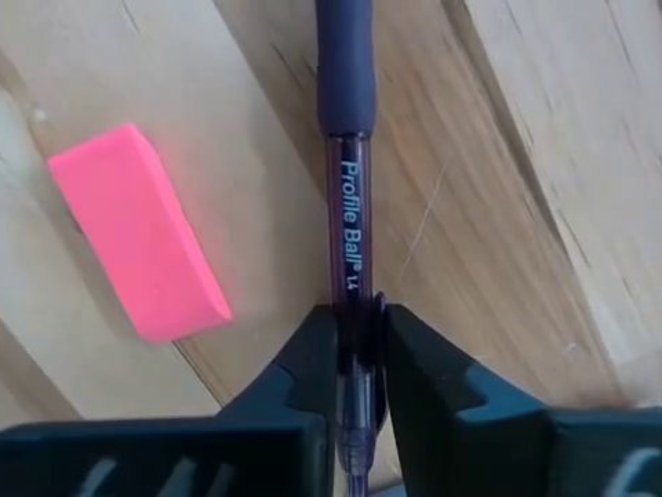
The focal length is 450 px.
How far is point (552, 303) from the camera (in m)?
0.100
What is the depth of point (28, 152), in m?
0.087
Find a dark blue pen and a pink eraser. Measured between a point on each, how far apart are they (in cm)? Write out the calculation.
Dark blue pen: at (348, 89), depth ≈ 7.6 cm
Pink eraser: at (109, 173), depth ≈ 8.6 cm
Difference across the image ≈ 4.7 cm
Depth difference = 8.6 − 7.6 = 1.0 cm
Distance = √(difference across the image² + depth difference²) = √(4.7² + 1.0²) = 4.8 cm
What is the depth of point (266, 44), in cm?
8.2
